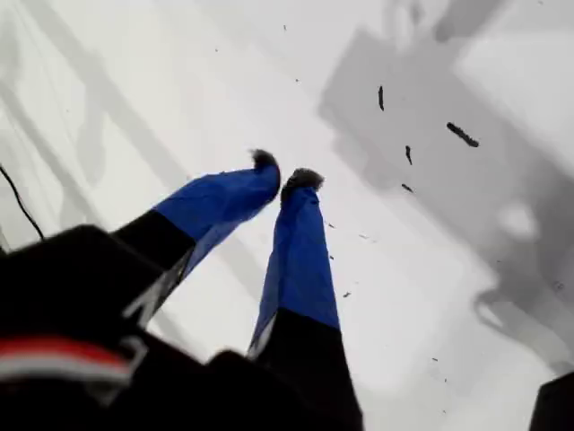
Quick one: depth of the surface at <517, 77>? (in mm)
Around 166 millimetres.
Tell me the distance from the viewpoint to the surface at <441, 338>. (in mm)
Roughly 240 millimetres.
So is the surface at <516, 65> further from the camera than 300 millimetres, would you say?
No
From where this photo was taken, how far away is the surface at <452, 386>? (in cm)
It's 24.6 centimetres away.
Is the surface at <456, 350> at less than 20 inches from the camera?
Yes
